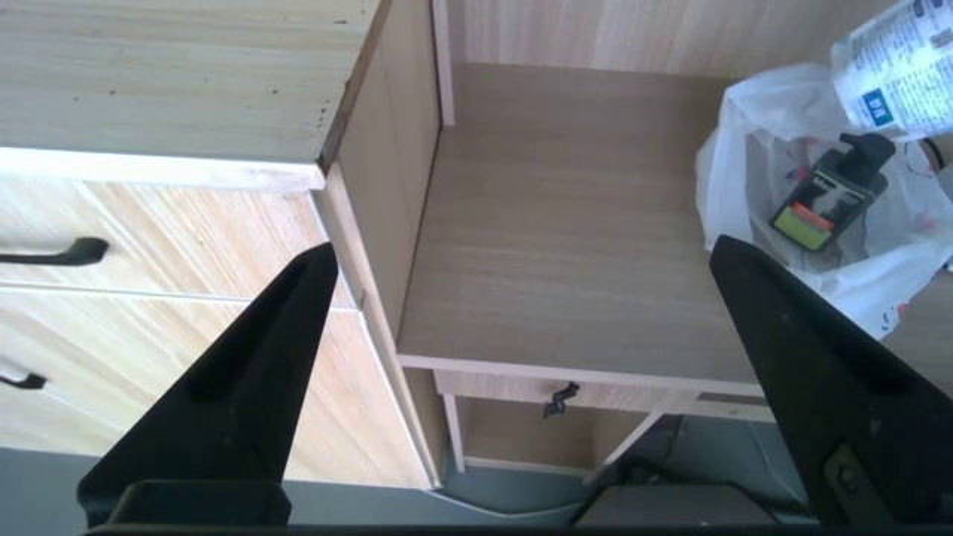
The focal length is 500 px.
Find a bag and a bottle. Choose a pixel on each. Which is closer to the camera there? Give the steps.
Bag: pixel (782, 121), depth ≈ 56.9 cm
Bottle: pixel (842, 186), depth ≈ 45.9 cm
Depths: 45.9 < 56.9
Closer to the camera: bottle
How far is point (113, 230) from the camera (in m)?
0.31
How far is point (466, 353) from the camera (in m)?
0.46
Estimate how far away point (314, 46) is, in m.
0.30
